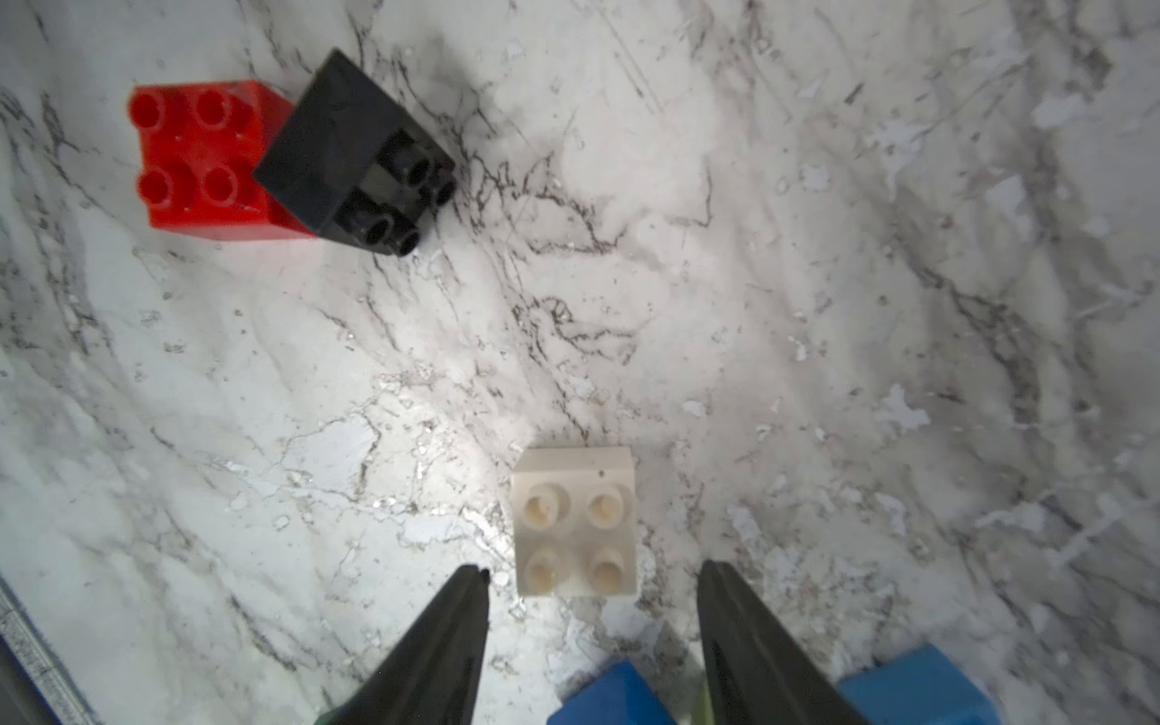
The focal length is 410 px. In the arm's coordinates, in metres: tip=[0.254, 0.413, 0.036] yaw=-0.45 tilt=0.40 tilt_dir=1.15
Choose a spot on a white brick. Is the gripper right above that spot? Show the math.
White brick: pixel (573, 521)
Spot straight below the gripper: (586, 541)
Error right in the picture ≈ -0.004 m
Error up in the picture ≈ 0.005 m
Picture right, in the arm's axes = (cos(yaw), sin(yaw)) = (cos(-0.45), sin(-0.45)) = (0.900, -0.435)
Picture up, in the arm's axes = (-sin(yaw), cos(yaw)) = (0.435, 0.900)
Move = error right × picture right + error up × picture up = -0.004 × (0.900, -0.435) + 0.005 × (0.435, 0.900) = (-0.001, 0.006) m
New position = tip + move = (0.254, 0.413) + (-0.001, 0.006) = (0.253, 0.419) m
Length of the move = √((-0.001)² + 0.006²) = 0.006 m
Lined up (within 0.02 m)? 0.006 < 0.02, so yes
